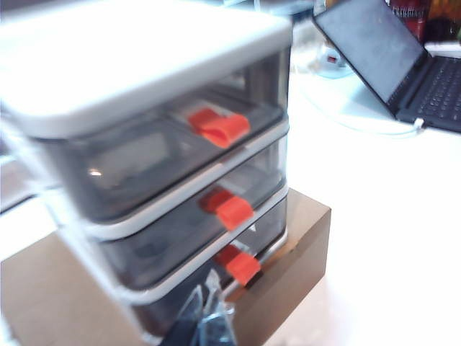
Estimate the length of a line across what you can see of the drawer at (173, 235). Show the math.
Physical size ≈ 12.1 cm
Opposite edges: (112, 267), (285, 179)
Size in the image = √((285 − 112)² + (267 − 179)²) = 194 px
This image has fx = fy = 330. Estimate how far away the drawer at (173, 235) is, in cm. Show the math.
Depth = focal length × physical size / size in the image = 330 × 12.1 / 194 = 20.6 cm
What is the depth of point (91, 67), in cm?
14.1
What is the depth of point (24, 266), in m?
0.27
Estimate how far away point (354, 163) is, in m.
0.47
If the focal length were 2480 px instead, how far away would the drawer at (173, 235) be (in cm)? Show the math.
Depth = focal length × physical size / size in the image = 2480 × 12.1 / 194 = 154.7 cm
